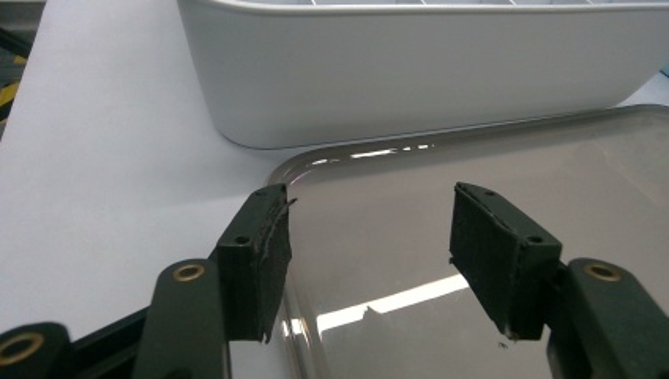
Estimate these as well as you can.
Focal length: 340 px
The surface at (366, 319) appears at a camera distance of 5.3 inches.
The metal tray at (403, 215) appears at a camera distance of 6.5 inches.
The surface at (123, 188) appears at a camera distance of 6.1 inches.
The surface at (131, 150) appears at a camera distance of 6.7 inches.
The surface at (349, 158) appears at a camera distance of 7.2 inches.
